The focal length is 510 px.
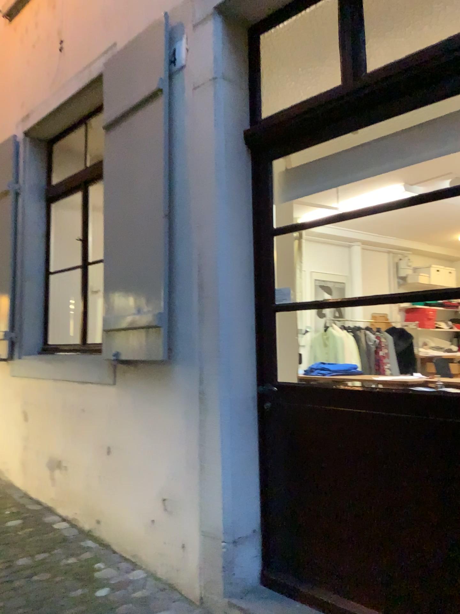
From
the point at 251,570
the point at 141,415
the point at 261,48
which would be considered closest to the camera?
the point at 251,570

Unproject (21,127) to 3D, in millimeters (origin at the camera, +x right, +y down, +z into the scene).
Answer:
(-1651, -1377, 4059)

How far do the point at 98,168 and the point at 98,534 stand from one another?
2.45 m

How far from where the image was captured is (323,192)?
230 centimetres

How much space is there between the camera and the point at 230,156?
94.7 inches

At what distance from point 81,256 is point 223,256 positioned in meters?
1.74

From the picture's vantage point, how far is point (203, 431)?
2.36m

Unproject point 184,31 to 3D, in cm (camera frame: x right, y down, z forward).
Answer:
(-23, -136, 258)

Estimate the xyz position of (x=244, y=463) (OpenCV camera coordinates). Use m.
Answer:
(0.07, 0.74, 2.32)

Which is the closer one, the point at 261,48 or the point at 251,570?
the point at 251,570

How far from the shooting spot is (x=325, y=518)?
2115mm

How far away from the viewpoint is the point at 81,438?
3.19 meters

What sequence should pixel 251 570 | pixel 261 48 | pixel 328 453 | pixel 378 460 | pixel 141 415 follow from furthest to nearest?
1. pixel 141 415
2. pixel 261 48
3. pixel 251 570
4. pixel 328 453
5. pixel 378 460

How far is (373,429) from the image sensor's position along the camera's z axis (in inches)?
77.6

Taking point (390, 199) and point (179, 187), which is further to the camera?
point (179, 187)

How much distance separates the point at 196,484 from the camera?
2391 millimetres

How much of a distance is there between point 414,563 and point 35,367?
2827mm

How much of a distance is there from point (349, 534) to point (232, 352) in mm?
883

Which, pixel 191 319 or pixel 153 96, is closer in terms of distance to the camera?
pixel 191 319

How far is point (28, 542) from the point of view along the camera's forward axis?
2.88 m

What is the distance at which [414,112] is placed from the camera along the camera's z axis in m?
1.98

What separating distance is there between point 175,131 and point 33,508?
2.57m

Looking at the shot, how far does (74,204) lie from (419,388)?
117 inches
